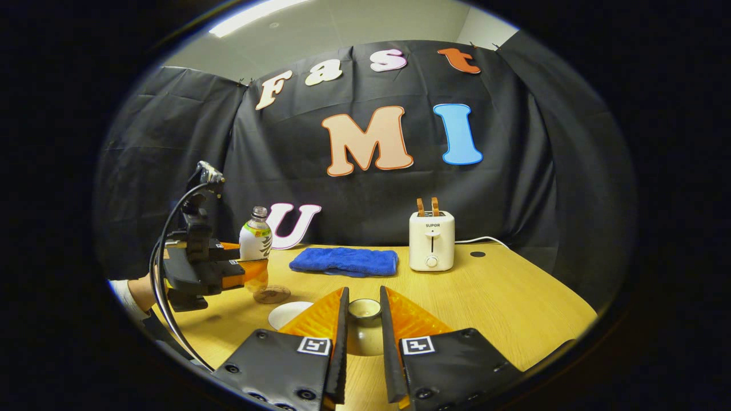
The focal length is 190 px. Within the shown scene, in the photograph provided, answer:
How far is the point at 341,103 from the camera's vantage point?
0.762 metres

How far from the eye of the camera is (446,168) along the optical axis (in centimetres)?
65.5

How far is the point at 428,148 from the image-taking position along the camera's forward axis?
0.669m

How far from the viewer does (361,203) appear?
79.6cm

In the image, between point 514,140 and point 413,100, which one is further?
point 413,100

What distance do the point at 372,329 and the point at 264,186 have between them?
104.3 cm

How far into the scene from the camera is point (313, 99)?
0.802 m

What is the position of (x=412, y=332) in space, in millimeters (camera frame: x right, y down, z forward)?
(25, 76, 76)

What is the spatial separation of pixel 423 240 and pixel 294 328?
0.425m

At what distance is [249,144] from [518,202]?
1492 millimetres

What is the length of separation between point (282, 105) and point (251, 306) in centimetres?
116.2

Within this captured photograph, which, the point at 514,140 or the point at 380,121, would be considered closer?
the point at 514,140

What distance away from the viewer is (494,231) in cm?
60.0

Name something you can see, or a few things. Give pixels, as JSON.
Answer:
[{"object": "white sleeve cuff", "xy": [123, 292]}]

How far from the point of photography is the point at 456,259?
52.2 centimetres

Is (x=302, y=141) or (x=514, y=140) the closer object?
(x=514, y=140)

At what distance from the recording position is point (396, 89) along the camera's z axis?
2.240ft

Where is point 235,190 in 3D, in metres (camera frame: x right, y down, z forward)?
(-0.874, -0.152, 0.984)
